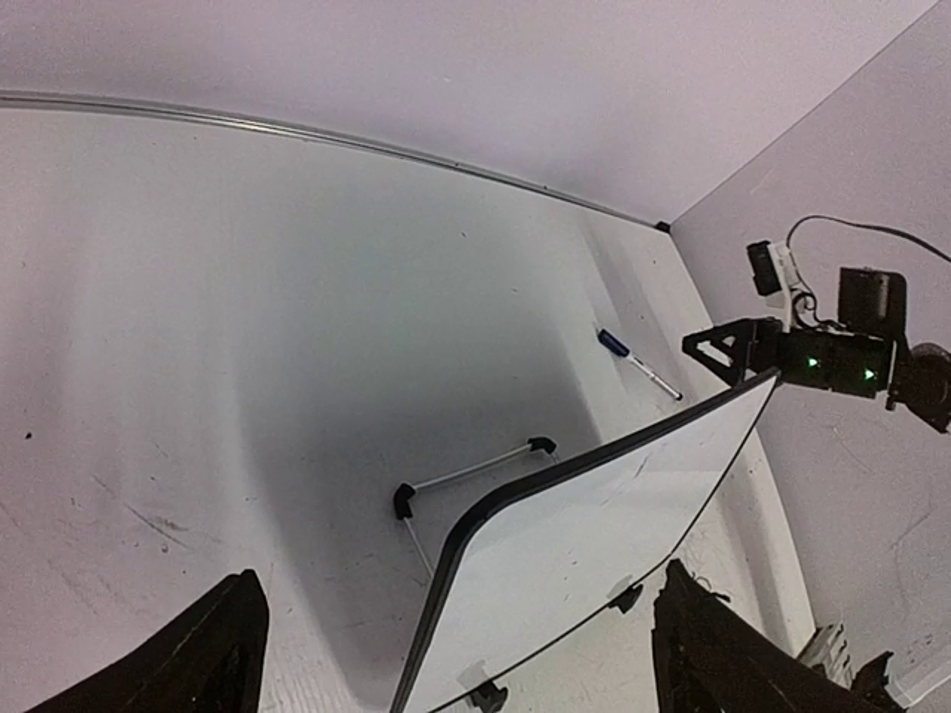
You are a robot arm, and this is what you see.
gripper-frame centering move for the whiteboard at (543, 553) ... Right by 1 in; down by 3 in.
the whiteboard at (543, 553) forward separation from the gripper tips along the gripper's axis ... 3 in.
